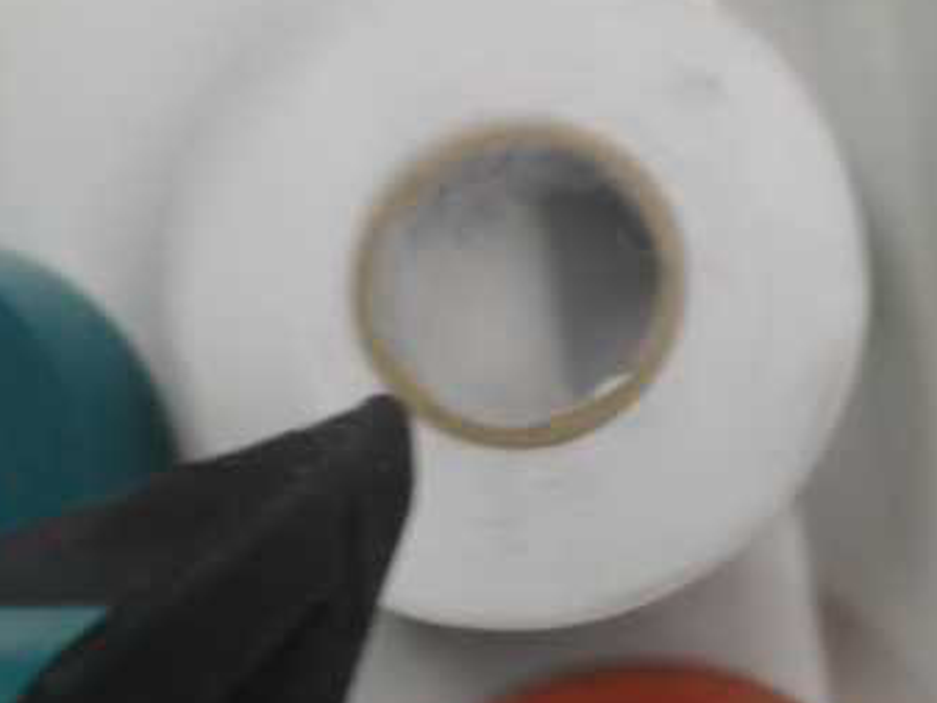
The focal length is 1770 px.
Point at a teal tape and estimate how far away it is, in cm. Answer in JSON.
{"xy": [12, 357], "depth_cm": 21.2}
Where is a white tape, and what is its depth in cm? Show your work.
Position in the image: (538, 204)
Edges: (279, 76), (788, 502)
Size in pixels = sqrt((788 - 279)^2 + (502 - 76)^2) = 664 px
True size: about 7.7 cm
Depth = focal length * true size / size in pixels = 1770 * 7.7 / 664 = 20.5 cm
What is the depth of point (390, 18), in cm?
20.3
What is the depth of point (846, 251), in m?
0.195
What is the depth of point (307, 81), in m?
0.205
